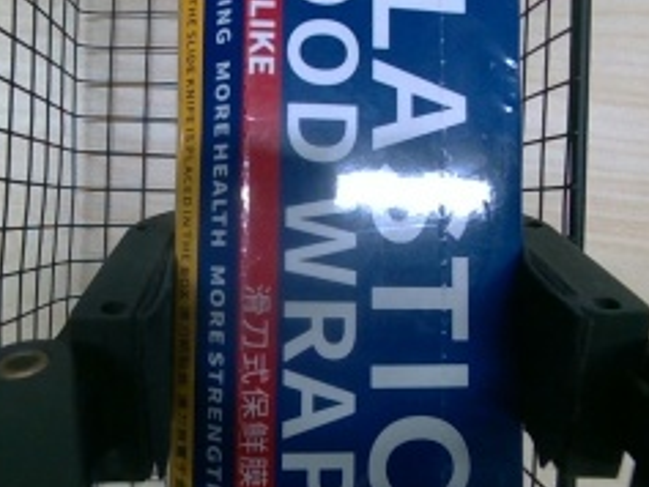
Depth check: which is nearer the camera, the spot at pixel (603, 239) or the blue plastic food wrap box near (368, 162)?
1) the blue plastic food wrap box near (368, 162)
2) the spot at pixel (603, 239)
1
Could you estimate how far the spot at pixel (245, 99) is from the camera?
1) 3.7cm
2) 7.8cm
2
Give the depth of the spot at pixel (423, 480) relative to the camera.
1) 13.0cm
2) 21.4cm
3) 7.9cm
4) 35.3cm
3
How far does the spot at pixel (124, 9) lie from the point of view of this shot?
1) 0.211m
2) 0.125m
1
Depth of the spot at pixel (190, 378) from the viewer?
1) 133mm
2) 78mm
2
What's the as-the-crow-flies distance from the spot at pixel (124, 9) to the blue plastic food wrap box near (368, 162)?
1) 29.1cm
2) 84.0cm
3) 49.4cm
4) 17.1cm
4
